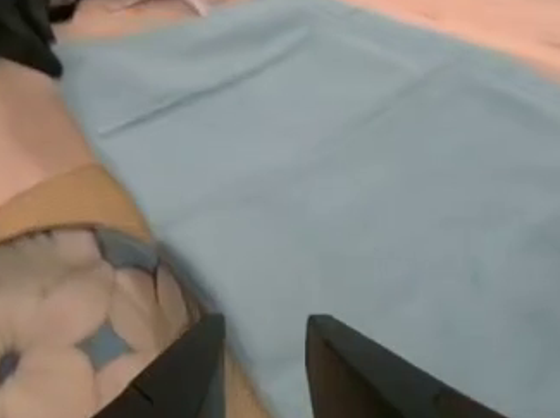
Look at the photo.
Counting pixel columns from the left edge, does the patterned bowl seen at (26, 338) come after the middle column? no
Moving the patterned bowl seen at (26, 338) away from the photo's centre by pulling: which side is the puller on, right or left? left
